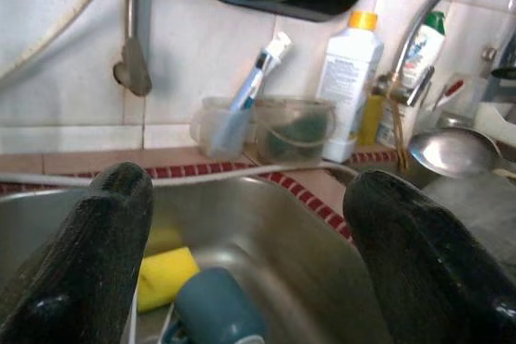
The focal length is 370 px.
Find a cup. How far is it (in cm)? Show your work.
Pixel: (222, 325)
Edges: (178, 316), (265, 327)
Span in pixels = √((265 − 178)² + (327 − 316)²) = 88 px
Actual span ≈ 9.9 cm
Depth = focal length × actual span / span in pixels = 370 × 9.9 / 88 = 41.6 cm
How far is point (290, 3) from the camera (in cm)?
52.0
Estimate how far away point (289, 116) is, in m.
0.508
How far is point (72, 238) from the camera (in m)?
0.067
